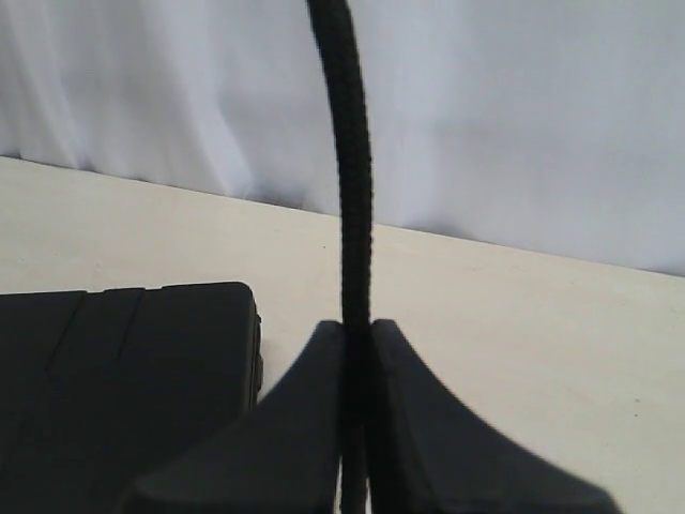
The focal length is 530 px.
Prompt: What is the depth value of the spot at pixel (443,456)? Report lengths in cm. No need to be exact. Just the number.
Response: 7

